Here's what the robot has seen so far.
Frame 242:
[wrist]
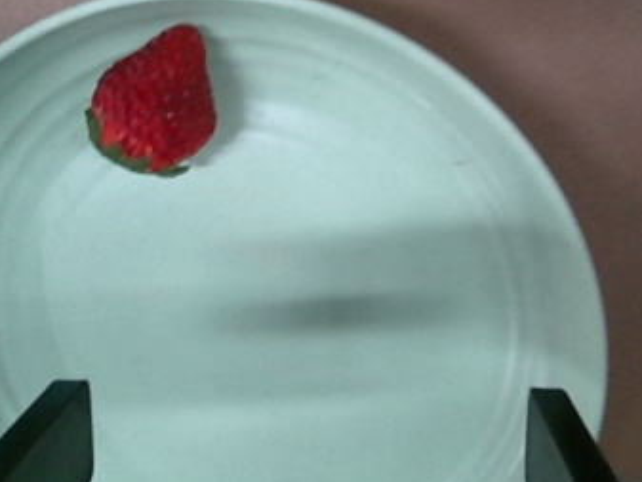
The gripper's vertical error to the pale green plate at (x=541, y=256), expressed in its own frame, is 3 cm up.
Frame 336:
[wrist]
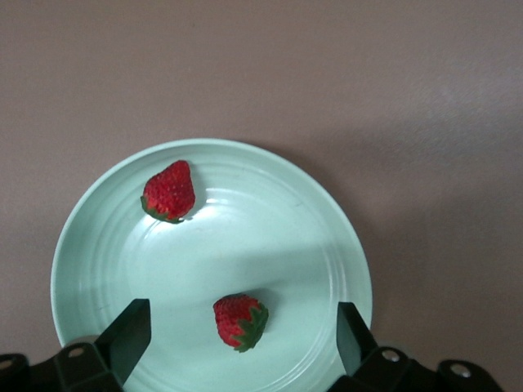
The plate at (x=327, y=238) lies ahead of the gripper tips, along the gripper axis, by 3 cm.
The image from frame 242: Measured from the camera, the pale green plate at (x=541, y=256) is 19 cm away.
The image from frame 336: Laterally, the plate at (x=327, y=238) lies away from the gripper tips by 5 cm right.
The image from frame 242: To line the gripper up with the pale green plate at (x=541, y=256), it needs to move 6 cm right.
